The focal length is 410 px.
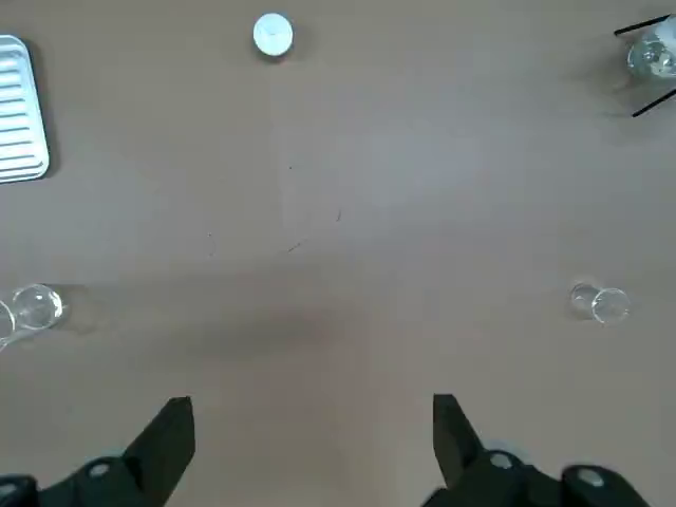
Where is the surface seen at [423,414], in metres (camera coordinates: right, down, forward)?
(0.131, 0.250, 0.638)

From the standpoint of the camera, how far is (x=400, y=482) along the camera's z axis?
65.2 centimetres

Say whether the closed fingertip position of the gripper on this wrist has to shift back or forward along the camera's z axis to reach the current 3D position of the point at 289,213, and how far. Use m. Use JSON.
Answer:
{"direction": "forward", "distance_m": 0.448}

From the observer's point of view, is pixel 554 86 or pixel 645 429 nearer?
pixel 554 86

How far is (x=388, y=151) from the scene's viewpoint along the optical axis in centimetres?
59.1

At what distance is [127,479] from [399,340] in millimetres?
556

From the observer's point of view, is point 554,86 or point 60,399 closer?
point 554,86

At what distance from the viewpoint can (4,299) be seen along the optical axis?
24.66 inches

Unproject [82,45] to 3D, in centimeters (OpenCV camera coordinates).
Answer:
(-36.5, -29.9, 57.8)

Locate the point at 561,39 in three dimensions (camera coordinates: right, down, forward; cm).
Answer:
(31.2, -30.3, 57.0)

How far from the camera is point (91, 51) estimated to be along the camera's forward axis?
0.579 meters

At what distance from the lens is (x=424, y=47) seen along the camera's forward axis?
0.573 metres

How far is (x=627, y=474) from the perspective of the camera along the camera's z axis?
25.38 inches

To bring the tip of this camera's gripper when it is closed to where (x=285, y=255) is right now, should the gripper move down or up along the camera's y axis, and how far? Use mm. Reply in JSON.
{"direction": "up", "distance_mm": 55}

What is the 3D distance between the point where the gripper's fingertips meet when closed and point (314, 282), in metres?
0.461

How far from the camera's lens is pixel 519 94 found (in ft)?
1.900

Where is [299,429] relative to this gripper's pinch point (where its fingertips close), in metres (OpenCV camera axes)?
(-0.054, 0.221, 0.489)

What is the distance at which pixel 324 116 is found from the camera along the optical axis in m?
0.586

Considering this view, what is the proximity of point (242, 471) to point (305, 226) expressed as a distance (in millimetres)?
408

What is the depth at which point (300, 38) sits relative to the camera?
0.573 meters

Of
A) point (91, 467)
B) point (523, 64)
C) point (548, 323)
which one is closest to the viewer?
point (91, 467)

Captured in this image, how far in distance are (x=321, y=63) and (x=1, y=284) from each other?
23.14 inches

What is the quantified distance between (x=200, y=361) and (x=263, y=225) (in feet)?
0.772

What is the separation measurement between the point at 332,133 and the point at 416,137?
0.399 ft

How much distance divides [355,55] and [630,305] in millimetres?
552

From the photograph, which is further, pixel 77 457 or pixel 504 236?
pixel 77 457

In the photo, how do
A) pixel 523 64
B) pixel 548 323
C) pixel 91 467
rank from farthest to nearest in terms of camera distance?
pixel 548 323, pixel 523 64, pixel 91 467
